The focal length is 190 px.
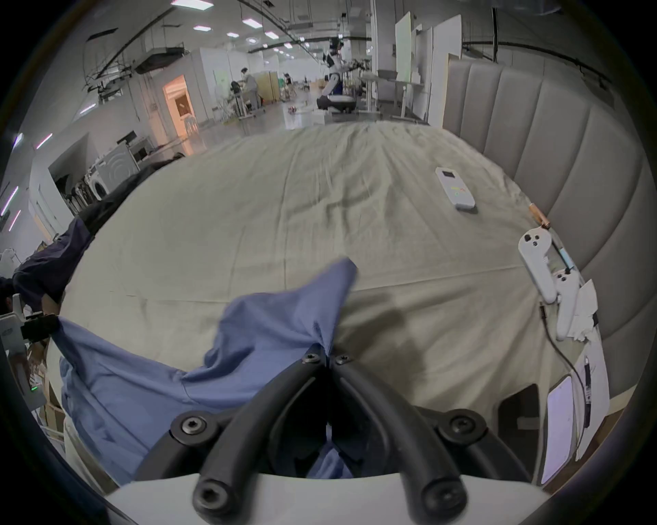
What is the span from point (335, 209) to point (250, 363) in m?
0.246

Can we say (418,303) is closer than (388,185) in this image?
Yes

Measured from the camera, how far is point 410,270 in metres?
0.224

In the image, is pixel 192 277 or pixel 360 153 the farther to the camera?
pixel 360 153

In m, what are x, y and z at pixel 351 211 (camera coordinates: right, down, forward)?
(0.036, -0.080, 0.296)

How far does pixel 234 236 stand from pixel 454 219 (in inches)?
14.04

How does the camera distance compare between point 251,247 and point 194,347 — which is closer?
point 194,347

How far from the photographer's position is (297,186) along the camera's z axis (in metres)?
0.354

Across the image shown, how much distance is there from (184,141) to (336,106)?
4488mm

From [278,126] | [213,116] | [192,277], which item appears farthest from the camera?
[213,116]

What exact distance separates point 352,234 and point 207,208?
1.010 feet

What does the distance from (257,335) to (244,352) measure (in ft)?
0.077

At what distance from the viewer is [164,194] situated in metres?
0.445

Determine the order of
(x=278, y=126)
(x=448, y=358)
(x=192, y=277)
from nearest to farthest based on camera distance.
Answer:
(x=448, y=358)
(x=192, y=277)
(x=278, y=126)

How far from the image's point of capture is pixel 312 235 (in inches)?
10.66

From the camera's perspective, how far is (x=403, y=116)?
2601 millimetres

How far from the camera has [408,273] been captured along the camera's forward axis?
0.729ft

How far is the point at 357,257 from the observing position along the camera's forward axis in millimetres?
242

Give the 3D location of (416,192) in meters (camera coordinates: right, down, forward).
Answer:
(0.161, -0.130, 0.320)

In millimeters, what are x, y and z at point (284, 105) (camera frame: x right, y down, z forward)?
(-1281, -4558, 4326)

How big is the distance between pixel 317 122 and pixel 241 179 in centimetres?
280.7

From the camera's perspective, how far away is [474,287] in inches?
7.86

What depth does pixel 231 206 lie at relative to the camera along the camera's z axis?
1.102 ft
